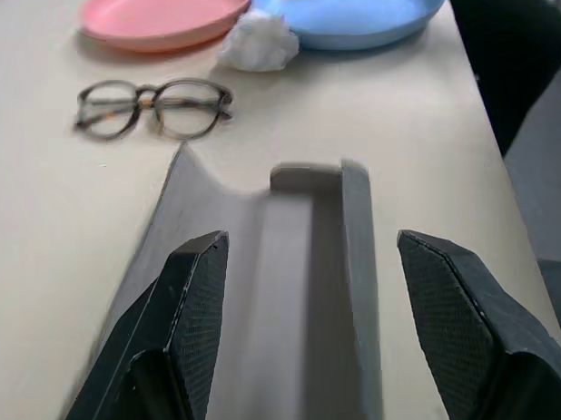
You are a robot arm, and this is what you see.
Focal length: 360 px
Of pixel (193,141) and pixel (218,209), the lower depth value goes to pixel (218,209).
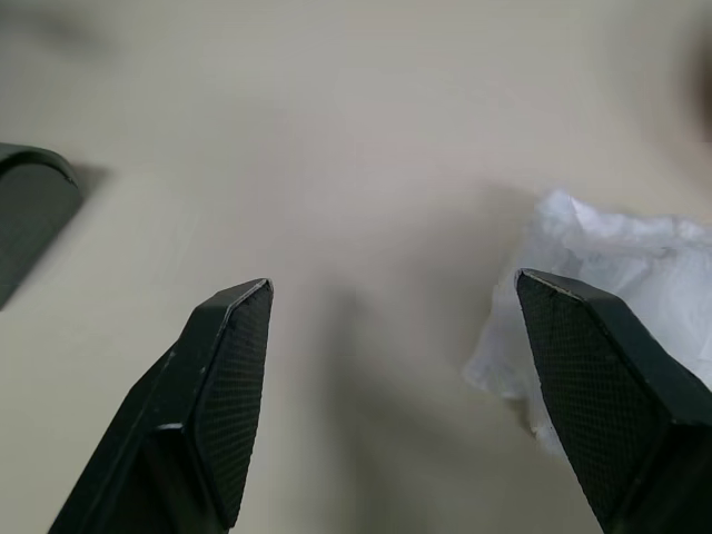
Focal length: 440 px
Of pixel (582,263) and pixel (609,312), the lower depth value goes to pixel (609,312).
